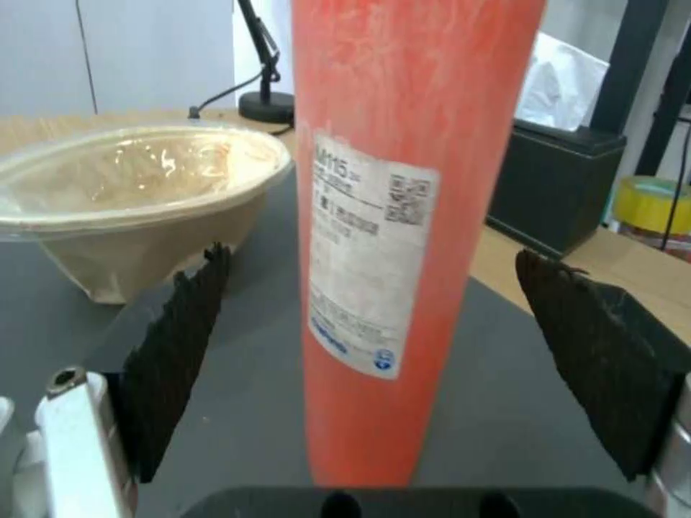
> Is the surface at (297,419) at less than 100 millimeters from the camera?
no
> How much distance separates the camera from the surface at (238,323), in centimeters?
approximately 27.6 centimeters
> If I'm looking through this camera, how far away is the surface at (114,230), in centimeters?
approximately 19.4 centimeters
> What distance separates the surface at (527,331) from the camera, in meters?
approximately 0.297 meters
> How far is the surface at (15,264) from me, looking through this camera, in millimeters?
approximately 308 millimeters
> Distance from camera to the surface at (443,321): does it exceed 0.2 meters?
no
